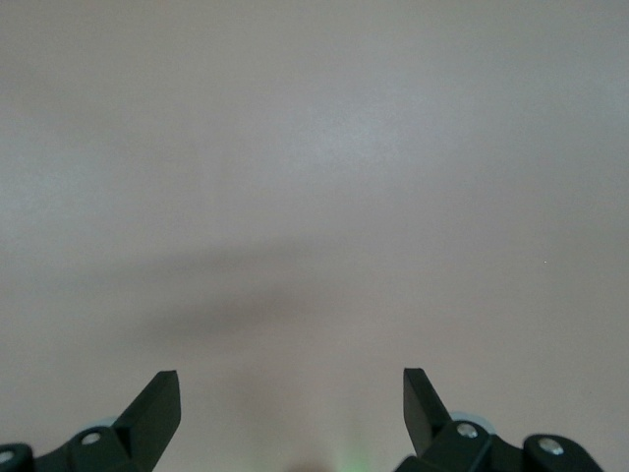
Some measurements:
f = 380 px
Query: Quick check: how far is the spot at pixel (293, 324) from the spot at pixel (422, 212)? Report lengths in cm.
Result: roughly 29.7 centimetres
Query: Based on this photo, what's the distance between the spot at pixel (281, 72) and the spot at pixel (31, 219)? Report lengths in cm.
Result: About 48.5 centimetres.
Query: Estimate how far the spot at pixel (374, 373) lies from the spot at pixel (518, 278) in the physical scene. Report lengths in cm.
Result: My estimate is 30.6 centimetres.
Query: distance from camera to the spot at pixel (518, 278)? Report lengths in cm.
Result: Around 66.9 centimetres.
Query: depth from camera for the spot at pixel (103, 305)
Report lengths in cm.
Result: Roughly 65.8 centimetres.
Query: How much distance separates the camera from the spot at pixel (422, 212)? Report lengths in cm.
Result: Somewhere near 64.9 centimetres.
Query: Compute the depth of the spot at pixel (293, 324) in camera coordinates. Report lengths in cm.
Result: Depth: 67.3 centimetres.
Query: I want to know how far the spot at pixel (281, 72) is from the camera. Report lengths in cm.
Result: 60.9 centimetres or so.
